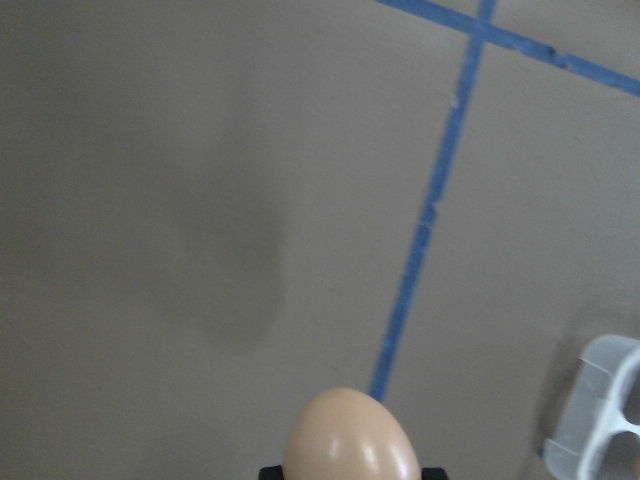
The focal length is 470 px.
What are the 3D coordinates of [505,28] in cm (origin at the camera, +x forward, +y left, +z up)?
(26.6, -10.6, 12.3)

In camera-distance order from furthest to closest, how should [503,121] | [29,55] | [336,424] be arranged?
[503,121]
[29,55]
[336,424]

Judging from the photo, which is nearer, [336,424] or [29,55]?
[336,424]

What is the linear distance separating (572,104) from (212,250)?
0.745 feet

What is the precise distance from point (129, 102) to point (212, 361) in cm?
13.7

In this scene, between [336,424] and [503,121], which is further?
[503,121]

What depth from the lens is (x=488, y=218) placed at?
271 mm

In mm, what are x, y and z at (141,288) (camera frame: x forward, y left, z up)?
(233, 90, -23)

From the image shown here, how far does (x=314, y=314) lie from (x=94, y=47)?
0.17 m

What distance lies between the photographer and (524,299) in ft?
0.92

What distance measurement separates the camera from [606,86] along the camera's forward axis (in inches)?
11.12

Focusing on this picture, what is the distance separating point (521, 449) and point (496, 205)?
0.15 meters

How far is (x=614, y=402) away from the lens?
0.26 metres

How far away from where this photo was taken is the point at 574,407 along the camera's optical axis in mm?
283

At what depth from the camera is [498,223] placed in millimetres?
273

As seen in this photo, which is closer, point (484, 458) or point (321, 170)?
point (321, 170)

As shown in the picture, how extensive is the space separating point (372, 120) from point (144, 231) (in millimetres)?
132

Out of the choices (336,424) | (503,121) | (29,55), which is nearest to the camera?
(336,424)

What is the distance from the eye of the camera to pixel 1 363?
222mm

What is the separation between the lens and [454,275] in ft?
0.88

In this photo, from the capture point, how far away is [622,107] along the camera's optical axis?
0.29 metres

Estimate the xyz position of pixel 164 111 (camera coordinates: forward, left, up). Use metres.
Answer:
(0.231, 0.077, 0.065)

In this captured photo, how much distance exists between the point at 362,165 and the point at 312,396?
5.10 inches
